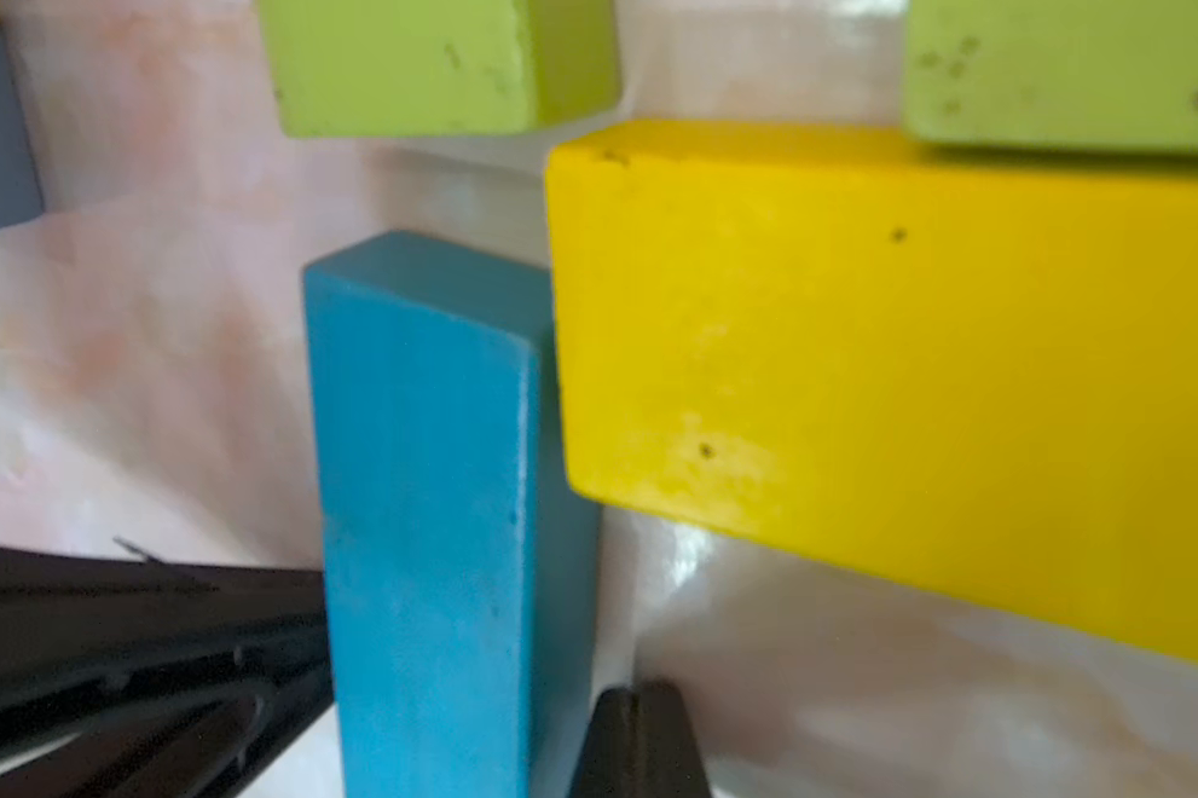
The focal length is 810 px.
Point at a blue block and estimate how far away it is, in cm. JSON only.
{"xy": [457, 521], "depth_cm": 8.2}
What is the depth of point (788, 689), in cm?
8.9
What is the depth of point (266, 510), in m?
0.125
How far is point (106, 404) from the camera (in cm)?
13.8
